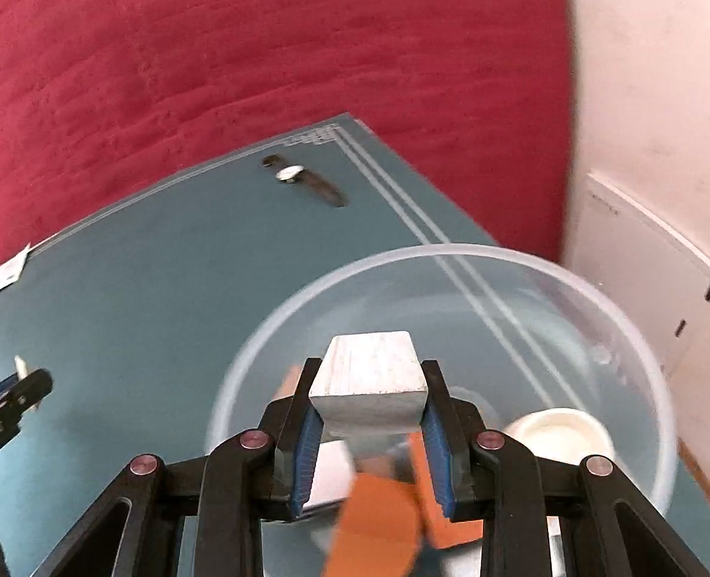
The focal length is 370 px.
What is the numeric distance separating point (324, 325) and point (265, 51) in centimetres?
46.8

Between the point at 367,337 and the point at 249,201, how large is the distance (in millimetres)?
329

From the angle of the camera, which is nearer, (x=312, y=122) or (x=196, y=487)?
(x=196, y=487)

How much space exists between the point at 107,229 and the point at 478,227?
1.619 ft

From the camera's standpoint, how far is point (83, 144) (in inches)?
18.20

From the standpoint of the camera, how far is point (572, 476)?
6.5cm

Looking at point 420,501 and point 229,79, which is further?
point 229,79

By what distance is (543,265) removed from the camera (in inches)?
8.03

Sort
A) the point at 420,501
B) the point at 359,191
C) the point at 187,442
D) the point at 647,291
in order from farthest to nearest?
the point at 647,291, the point at 359,191, the point at 187,442, the point at 420,501

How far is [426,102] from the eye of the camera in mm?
576

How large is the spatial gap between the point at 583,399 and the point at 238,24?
0.603 m

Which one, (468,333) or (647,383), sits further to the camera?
(468,333)

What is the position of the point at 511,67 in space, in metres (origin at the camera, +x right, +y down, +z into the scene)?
(0.294, -0.415, 0.564)

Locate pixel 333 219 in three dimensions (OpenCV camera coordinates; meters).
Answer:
(-0.020, -0.063, 0.340)

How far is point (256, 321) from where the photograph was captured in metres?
0.264

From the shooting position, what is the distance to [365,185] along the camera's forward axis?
0.377 meters

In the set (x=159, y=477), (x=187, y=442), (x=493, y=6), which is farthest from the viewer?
(x=493, y=6)

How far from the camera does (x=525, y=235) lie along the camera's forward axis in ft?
2.717

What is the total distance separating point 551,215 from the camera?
0.816m

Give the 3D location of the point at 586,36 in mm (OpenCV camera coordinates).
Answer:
(475, -515, 520)

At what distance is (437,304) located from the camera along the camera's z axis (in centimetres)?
23.6

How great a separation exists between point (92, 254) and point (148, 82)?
0.277 metres

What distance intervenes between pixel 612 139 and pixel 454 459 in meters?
0.813
